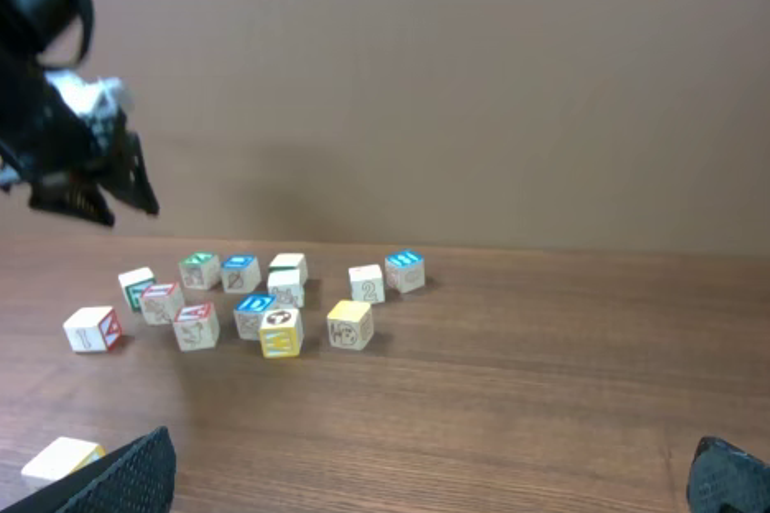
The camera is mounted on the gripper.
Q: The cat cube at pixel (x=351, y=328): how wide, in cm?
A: Approx. 3.7 cm.
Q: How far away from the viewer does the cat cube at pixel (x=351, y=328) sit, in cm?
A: Approx. 44.8 cm.
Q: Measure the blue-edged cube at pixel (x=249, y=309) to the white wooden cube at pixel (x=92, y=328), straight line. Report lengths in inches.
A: Approx. 5.3 in.
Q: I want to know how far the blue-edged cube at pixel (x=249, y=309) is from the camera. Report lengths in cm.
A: Approx. 46.9 cm.
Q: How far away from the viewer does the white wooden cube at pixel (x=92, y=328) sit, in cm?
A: Approx. 46.1 cm.
